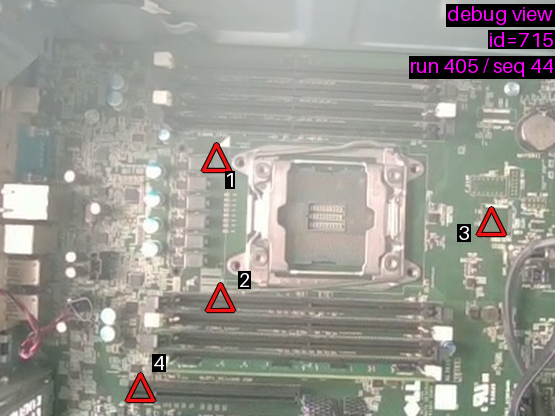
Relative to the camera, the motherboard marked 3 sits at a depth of 28.7 cm.
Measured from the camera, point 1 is 29.6 cm away.
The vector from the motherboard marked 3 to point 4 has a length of 20.7 cm.
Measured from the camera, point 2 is 29.1 cm away.
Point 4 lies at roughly 28.6 cm from the camera.
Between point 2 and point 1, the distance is 7.5 cm.
